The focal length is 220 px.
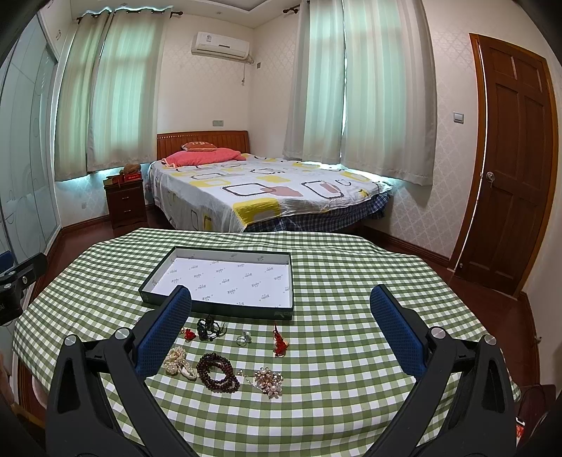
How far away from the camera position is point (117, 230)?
183.3 centimetres

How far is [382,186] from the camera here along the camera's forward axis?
64.96 inches

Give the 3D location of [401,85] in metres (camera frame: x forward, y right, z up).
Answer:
(1.291, 0.985, 1.157)

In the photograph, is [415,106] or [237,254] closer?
[237,254]

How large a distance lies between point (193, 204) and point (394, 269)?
3.284 feet

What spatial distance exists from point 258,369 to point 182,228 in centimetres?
127.6

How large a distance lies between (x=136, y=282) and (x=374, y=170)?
1.809 m

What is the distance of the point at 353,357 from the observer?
309 millimetres

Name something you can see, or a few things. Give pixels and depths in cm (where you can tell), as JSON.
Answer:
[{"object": "bead bracelet", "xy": [217, 371]}, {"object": "ring", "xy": [242, 339]}, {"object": "box", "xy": [168, 260], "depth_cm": 53.2}, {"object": "red charm", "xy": [280, 344], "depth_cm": 32.9}, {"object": "gold brooch", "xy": [268, 380], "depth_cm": 26.8}, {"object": "wooden door", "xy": [509, 168]}]

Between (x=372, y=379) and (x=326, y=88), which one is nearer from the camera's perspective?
(x=372, y=379)

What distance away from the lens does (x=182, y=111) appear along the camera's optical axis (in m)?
2.327

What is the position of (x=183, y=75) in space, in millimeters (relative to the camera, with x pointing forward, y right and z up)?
(2122, -1280, 1984)

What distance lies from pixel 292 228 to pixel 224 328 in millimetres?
698

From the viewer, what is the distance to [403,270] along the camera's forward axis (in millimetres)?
569

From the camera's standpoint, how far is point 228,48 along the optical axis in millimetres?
2217

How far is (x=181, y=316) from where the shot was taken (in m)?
0.095

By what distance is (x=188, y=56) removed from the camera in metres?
2.022

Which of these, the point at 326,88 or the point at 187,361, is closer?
the point at 187,361
